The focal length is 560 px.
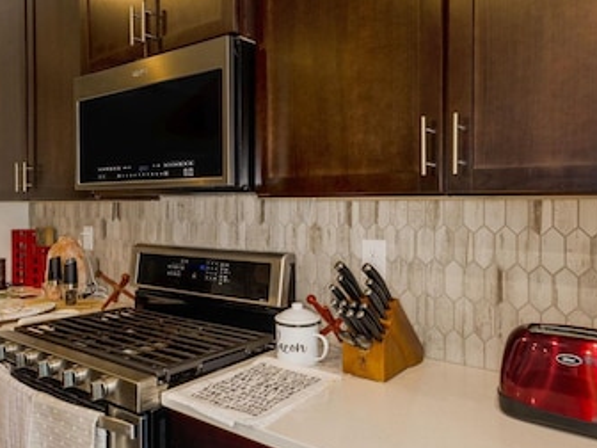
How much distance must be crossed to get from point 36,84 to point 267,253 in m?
1.31

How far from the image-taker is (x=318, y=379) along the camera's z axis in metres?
1.42

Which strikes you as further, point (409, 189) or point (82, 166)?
point (82, 166)

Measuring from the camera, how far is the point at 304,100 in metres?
1.37

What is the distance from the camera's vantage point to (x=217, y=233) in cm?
206

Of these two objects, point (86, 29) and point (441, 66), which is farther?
point (86, 29)

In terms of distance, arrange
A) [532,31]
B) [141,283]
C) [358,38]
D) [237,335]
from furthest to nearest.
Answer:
[141,283] > [237,335] > [358,38] > [532,31]

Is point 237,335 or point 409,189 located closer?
point 409,189

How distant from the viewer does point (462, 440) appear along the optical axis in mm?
1092

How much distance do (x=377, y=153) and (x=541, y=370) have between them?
55 centimetres

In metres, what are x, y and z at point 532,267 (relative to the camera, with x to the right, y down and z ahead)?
(0.56, 0.10, 1.41)

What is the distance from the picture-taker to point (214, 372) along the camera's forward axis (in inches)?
57.9

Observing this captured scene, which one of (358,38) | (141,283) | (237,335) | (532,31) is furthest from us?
(141,283)

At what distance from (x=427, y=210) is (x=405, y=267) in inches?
6.8

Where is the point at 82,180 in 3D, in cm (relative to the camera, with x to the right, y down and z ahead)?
(-74, -15, 187)

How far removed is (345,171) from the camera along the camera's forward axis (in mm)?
1308

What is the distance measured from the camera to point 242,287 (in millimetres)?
1825

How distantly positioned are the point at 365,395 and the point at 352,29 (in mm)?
839

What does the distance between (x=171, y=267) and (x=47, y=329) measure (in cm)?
47

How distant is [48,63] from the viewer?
2.24 metres

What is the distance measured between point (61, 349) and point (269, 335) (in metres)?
0.61

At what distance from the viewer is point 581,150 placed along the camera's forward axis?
1.00m

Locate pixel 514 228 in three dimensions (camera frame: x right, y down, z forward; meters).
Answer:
(0.53, 0.01, 1.43)
